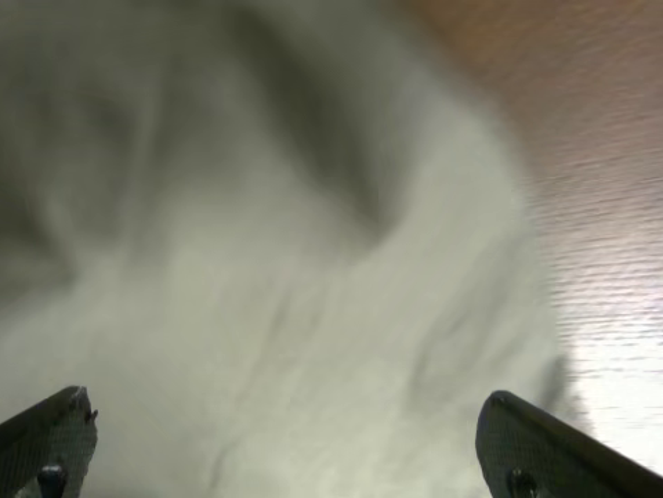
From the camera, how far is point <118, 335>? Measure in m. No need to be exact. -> The estimated depth of point <118, 335> from the camera is 0.20 meters.
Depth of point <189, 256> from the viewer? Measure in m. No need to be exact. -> From the viewpoint of this photo, point <189, 256> is 0.18 meters away.
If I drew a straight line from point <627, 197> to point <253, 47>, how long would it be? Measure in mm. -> Measured point to point, point <627, 197> and point <253, 47> are 131 millimeters apart.
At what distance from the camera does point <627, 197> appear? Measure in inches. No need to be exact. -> The z-distance from the camera to point <627, 197> is 6 inches.
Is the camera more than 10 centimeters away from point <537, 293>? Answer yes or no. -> Yes
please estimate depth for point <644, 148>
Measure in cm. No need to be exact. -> In this image, the depth of point <644, 148> is roughly 15 centimeters.
